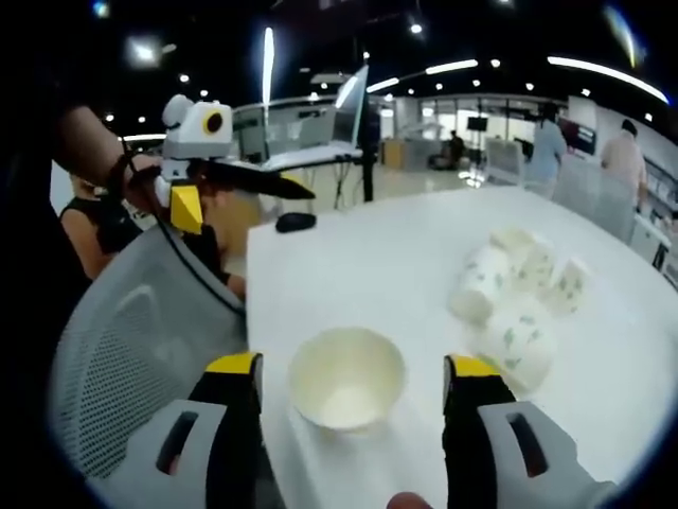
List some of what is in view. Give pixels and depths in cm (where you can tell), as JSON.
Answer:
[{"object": "white paper cup", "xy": [348, 376]}, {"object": "grey mesh chair", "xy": [122, 355]}, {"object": "black mouse", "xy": [296, 222], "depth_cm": 49.7}]

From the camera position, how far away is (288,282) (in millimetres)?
336

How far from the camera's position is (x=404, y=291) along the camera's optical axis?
30.3cm

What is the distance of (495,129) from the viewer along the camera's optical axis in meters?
4.133

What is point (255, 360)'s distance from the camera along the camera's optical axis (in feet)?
0.305

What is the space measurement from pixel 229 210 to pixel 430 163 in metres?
4.656

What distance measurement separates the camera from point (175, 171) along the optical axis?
0.157 m

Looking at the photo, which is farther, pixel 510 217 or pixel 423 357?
pixel 510 217

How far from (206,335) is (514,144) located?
2.188 metres

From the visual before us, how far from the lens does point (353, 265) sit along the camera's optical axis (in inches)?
14.44

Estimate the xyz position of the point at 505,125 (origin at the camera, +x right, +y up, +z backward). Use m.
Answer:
(3.891, 3.308, -3.882)

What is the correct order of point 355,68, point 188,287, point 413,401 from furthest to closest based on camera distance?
point 355,68, point 188,287, point 413,401

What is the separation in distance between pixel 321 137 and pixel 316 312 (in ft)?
20.052

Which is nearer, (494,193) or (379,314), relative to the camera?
(379,314)

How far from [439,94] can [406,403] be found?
656.7 cm

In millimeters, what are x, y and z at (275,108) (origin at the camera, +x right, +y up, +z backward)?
(-1977, 3979, -4802)

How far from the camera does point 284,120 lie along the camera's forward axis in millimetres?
5016

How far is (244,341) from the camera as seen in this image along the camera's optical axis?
25.7 cm
